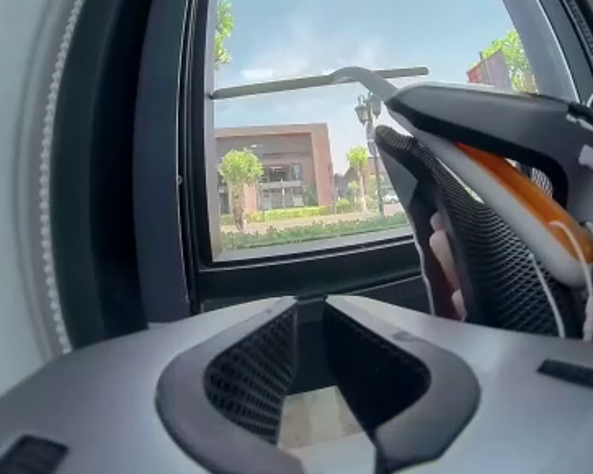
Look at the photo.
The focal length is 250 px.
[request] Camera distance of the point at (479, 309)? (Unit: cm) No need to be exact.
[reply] 8 centimeters.
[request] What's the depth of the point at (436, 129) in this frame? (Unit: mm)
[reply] 91 millimeters.
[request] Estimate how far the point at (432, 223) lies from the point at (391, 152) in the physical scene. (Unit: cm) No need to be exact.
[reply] 4 centimeters.
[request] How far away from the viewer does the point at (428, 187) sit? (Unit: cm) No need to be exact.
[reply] 10 centimeters.
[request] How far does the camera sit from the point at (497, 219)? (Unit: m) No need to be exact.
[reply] 0.09 meters.
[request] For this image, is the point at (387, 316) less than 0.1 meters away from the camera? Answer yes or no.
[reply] Yes.
